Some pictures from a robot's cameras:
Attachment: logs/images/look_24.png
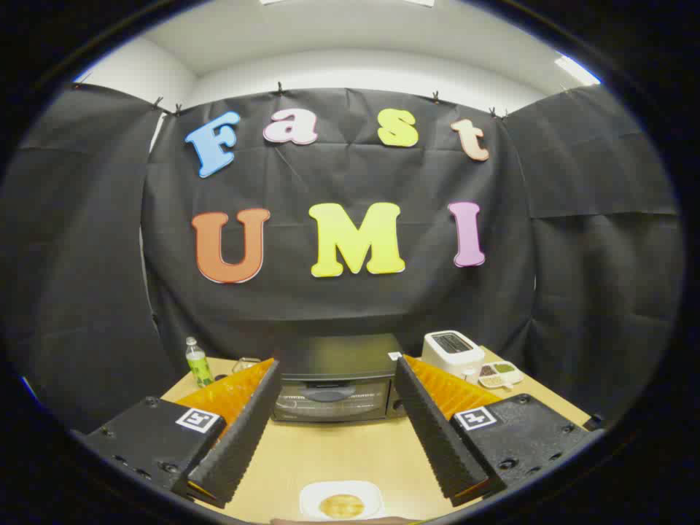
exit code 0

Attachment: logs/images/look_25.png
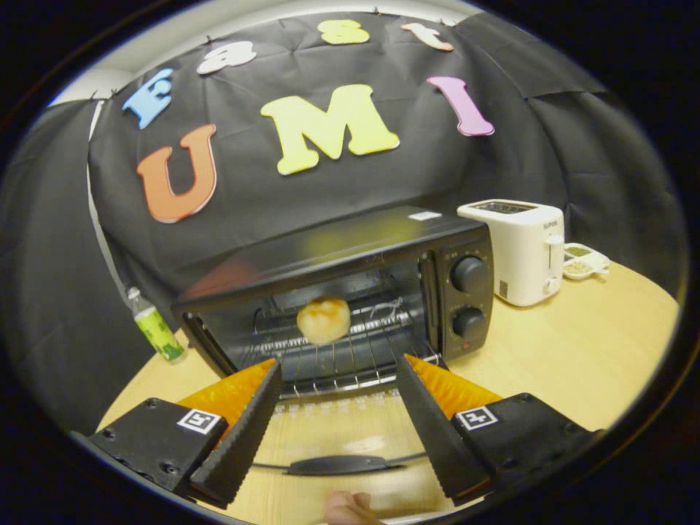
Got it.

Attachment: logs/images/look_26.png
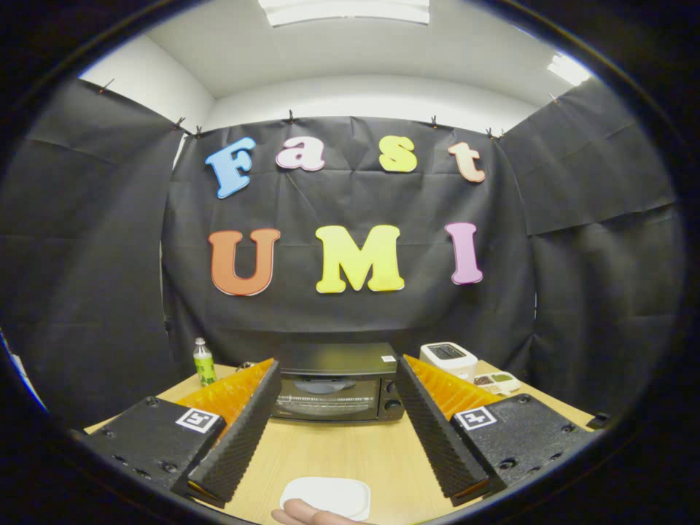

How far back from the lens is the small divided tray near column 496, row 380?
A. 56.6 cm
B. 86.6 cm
A

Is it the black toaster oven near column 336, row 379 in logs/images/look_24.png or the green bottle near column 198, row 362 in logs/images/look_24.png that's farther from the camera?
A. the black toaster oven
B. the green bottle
B

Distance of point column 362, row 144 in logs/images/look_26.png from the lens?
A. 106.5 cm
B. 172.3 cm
A

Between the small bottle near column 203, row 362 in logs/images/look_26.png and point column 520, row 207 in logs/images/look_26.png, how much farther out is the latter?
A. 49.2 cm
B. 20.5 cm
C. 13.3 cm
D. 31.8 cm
A

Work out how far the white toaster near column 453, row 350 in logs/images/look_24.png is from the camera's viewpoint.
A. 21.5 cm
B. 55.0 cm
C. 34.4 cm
B

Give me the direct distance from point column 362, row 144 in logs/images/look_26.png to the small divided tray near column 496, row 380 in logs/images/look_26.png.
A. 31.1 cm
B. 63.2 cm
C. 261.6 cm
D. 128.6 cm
D

